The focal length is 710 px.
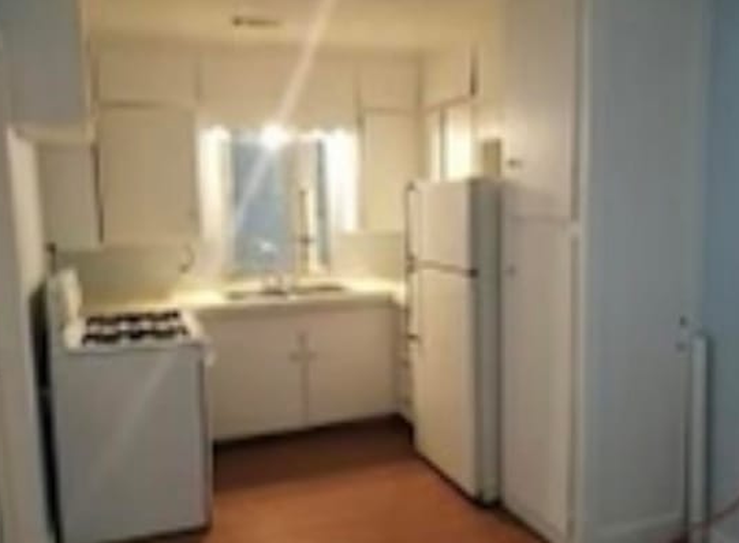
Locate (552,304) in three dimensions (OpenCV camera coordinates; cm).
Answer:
(74, 14, 287)

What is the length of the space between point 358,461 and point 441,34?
2.49m

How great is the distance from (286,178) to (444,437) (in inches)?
82.2

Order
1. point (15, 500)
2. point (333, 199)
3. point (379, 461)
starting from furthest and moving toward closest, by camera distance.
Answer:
point (333, 199) > point (379, 461) > point (15, 500)

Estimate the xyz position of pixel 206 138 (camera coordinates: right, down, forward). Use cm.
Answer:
(-103, -84, 448)

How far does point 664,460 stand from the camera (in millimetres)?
2899

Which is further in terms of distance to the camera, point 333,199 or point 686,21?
point 333,199

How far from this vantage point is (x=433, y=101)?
4.54 m

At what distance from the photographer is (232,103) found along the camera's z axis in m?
4.38

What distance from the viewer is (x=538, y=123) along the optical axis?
9.42 ft

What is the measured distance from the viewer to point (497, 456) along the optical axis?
335 centimetres

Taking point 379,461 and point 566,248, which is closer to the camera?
point 566,248

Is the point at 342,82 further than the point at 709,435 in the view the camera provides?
Yes

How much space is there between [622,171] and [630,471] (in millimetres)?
1206

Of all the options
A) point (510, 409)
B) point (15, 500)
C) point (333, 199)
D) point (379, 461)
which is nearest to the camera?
point (15, 500)

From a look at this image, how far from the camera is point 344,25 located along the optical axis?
12.6ft

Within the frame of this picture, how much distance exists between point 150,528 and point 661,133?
107 inches

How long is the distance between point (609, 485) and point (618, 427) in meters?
0.24

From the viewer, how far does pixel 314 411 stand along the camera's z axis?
4284 millimetres

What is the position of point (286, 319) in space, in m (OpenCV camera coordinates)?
(-0.49, 0.28, 4.14)

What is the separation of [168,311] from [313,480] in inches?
46.9

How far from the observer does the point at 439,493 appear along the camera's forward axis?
3.50 m

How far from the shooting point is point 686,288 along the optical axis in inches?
112
